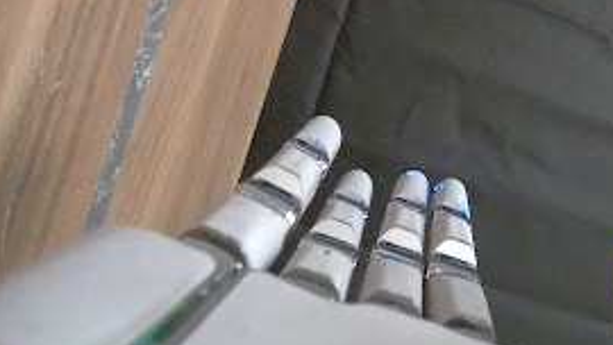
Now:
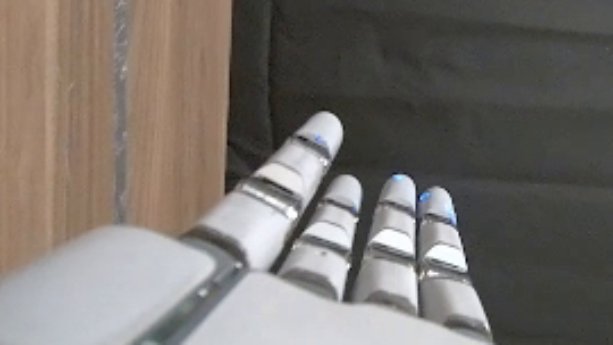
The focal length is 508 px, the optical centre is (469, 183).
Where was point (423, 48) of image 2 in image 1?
[511, 128]
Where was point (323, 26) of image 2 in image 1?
[397, 70]
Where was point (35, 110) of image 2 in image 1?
out of view
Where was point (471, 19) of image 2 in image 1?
[574, 108]
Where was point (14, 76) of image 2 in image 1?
out of view
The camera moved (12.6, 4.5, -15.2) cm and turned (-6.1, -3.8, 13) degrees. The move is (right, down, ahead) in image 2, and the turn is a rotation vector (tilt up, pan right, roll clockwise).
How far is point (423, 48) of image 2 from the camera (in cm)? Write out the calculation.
Match in image 1: (511, 128)
Lens distortion: small, but non-square pixels can throw off triangulation
Depth by eye: about 70.4 cm
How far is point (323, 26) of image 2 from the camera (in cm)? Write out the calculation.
Match in image 1: (397, 70)
Lens distortion: small, but non-square pixels can throw off triangulation
Depth by eye: about 68.7 cm
